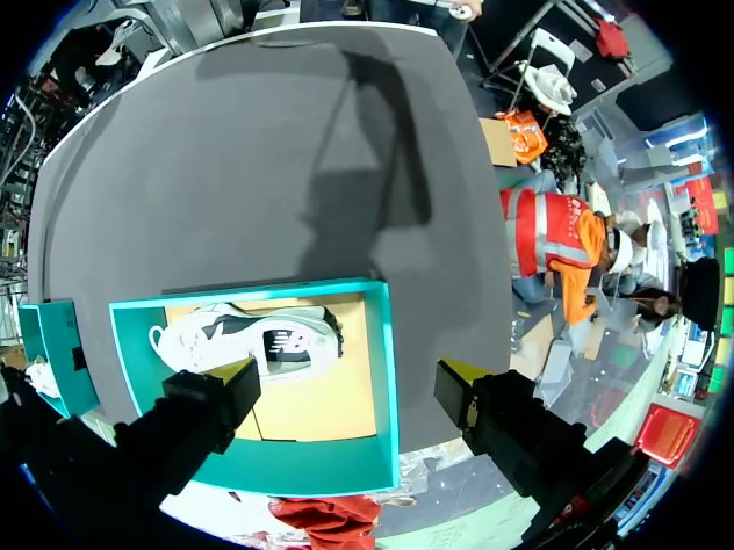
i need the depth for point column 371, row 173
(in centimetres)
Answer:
Approx. 37.8 centimetres
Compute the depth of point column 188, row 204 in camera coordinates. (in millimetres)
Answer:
Approx. 333 millimetres
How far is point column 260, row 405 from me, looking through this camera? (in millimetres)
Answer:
Approx. 349 millimetres
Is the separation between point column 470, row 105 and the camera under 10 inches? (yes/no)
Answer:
No
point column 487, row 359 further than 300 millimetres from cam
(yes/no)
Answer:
Yes
